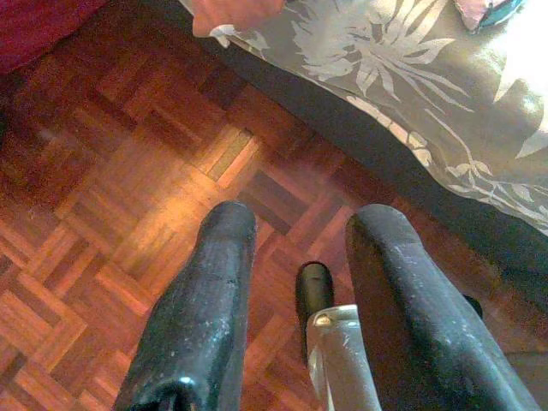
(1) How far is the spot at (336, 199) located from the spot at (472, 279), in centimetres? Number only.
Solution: 29.7
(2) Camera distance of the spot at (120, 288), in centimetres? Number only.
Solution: 67.0
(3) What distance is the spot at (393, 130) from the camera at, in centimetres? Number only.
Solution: 37.8
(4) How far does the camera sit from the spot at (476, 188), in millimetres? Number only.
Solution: 344
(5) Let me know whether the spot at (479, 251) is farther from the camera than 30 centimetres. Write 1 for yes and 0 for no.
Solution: 1
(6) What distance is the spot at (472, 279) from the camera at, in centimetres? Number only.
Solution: 63.7
